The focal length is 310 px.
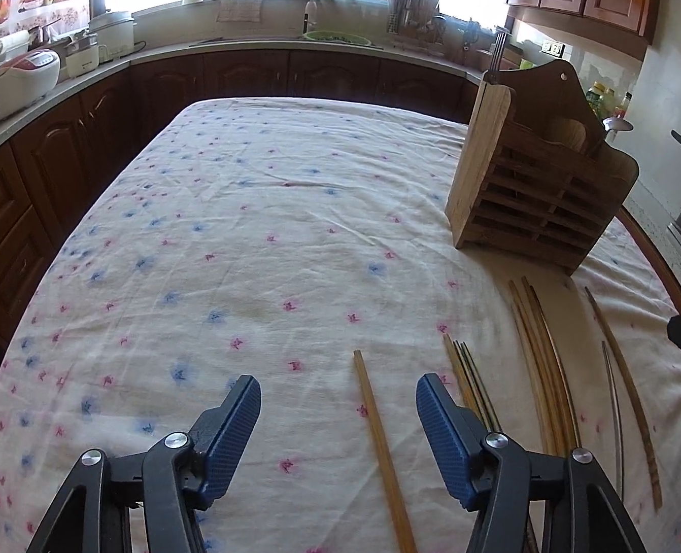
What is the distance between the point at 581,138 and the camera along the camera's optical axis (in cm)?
16.3

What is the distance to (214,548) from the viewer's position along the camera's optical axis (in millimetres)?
88

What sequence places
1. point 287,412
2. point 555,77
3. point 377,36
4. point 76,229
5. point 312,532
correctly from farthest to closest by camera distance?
point 377,36, point 76,229, point 555,77, point 287,412, point 312,532

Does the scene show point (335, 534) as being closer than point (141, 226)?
Yes

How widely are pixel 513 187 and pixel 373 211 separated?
0.389 ft

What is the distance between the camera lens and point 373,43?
1.28 metres

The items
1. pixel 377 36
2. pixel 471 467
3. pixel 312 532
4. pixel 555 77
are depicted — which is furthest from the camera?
pixel 377 36

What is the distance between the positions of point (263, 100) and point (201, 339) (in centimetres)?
44.0

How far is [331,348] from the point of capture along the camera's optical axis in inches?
6.64

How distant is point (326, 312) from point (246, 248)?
0.08 metres

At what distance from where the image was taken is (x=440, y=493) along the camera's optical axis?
11.9cm

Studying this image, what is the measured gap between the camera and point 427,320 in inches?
7.55

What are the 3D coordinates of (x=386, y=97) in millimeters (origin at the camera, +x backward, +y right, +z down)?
(-1130, 191, -738)

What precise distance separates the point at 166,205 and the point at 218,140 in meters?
0.15

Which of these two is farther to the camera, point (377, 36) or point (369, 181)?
point (377, 36)

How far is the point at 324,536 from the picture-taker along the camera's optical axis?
101 millimetres

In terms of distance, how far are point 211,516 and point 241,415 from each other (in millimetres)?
64

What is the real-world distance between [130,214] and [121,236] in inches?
1.15

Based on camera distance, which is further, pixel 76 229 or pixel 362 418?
pixel 76 229

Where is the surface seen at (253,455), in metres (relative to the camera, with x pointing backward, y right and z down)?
(-0.123, -0.040, 0.082)

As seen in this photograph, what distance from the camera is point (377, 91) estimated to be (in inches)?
43.61

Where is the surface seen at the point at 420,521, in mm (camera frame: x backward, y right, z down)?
(-109, 38, 113)

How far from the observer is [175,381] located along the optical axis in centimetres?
14.1
